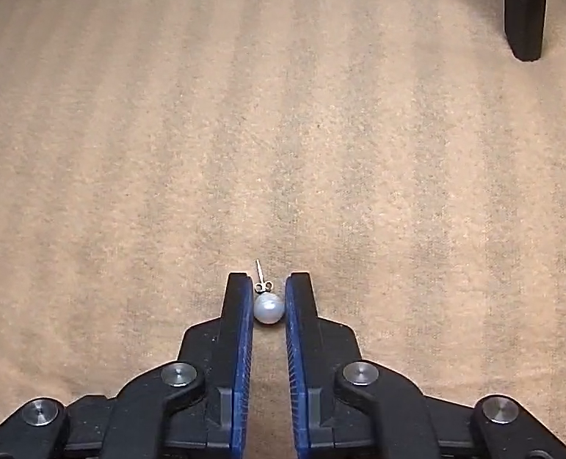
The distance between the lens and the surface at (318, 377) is 8.5 cm.
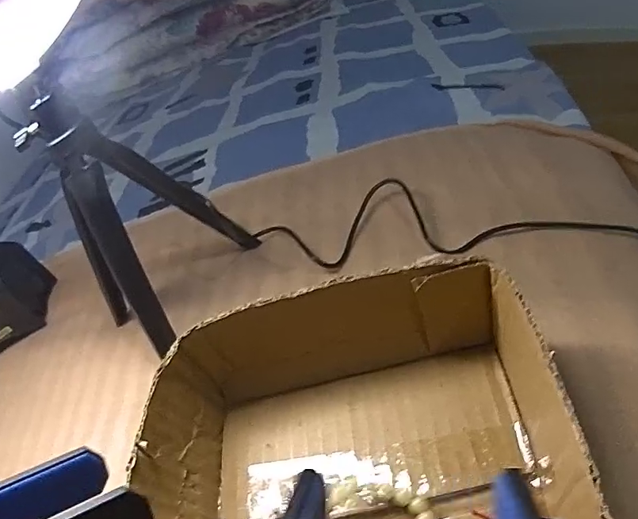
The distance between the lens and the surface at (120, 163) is 28.0 cm.
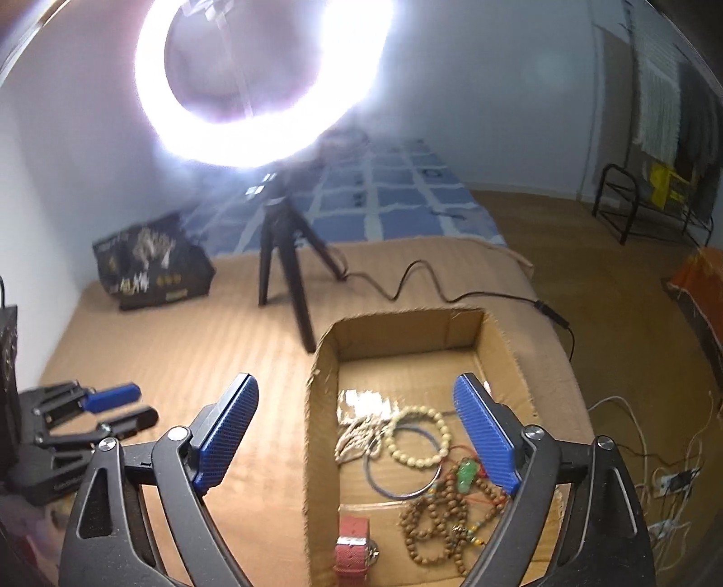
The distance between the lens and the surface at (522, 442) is 6.5 cm.
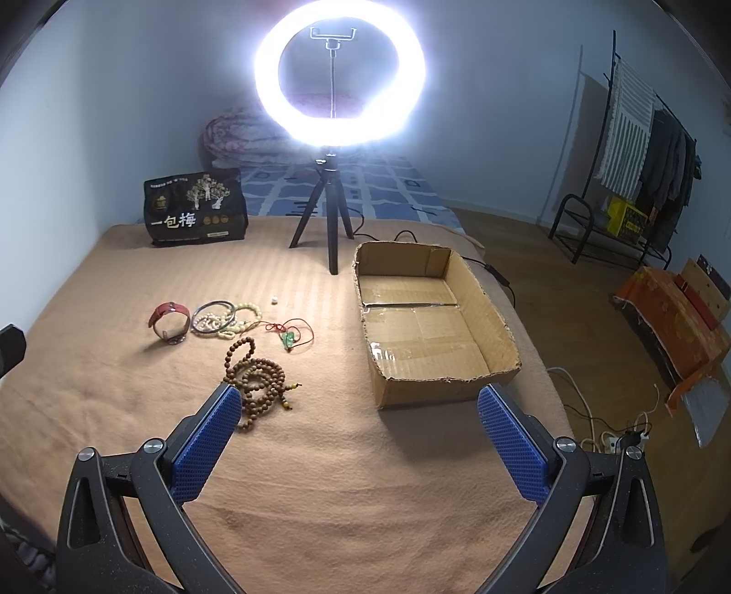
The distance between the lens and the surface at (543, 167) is 148.2 cm.
